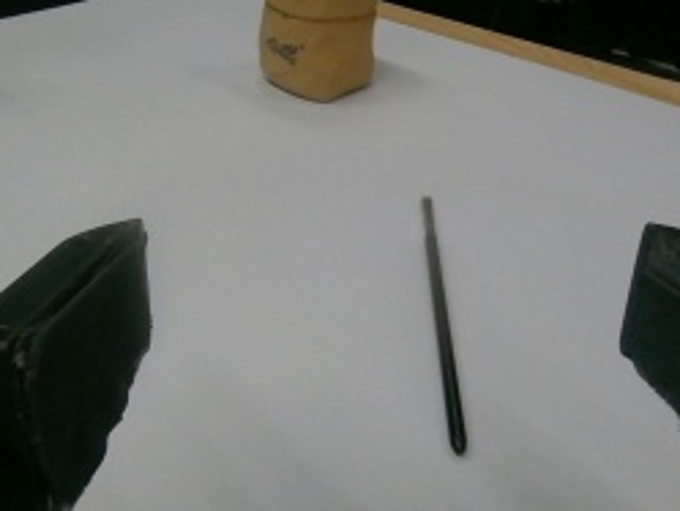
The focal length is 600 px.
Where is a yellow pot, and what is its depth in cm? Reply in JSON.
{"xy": [318, 58], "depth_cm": 39.4}
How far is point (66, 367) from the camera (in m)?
0.069
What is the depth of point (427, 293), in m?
0.258
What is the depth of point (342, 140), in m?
0.371
